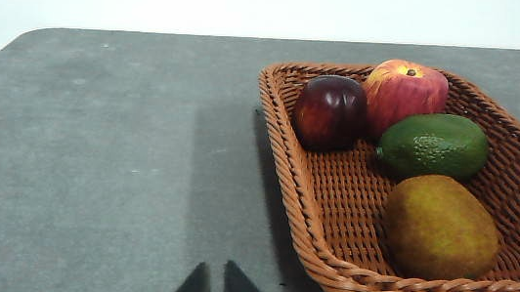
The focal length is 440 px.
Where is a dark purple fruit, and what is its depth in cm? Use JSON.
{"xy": [329, 111], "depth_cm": 36.5}
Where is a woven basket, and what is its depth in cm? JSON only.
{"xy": [327, 271], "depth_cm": 20.3}
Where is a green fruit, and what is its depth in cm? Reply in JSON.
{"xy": [433, 146], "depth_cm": 32.7}
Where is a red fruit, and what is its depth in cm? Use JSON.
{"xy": [406, 90], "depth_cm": 36.5}
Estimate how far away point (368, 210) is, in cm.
32.7
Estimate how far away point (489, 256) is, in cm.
24.0
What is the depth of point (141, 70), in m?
0.571
